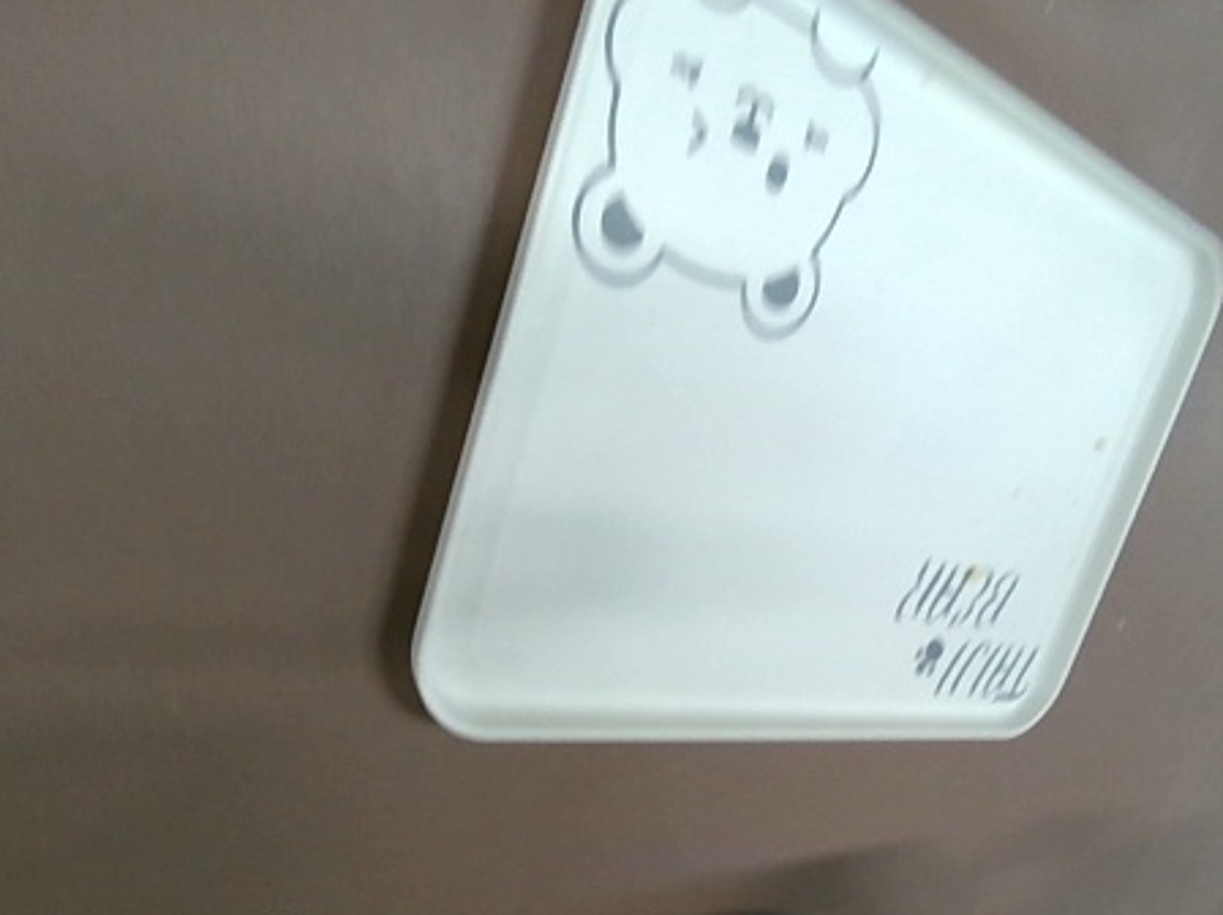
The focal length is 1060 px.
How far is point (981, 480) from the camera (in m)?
0.479
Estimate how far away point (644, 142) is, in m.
0.320
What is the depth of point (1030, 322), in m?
0.459
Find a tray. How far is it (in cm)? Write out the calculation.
Location: (810, 442)
Endpoints: (742, 740), (935, 36)
Apparent size = √((935 − 742)² + (740 − 36)²) = 730 px
Physical size ≈ 27.7 cm
Distance from the camera = focal length × physical size / apparent size = 1060 × 27.7 / 730 = 40.2 cm
